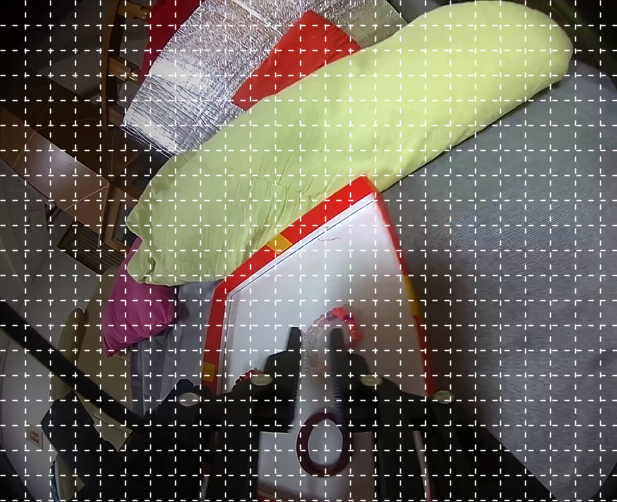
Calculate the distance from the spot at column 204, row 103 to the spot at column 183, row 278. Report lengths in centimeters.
67.2
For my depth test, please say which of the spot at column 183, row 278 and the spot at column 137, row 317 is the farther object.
spot at column 137, row 317
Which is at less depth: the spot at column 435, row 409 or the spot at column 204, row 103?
spot at column 435, row 409
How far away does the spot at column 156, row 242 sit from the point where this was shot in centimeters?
34.6
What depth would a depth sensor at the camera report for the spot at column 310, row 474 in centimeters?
12.0
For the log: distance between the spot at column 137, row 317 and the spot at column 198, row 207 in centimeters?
41.6
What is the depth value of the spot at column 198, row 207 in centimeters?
28.1
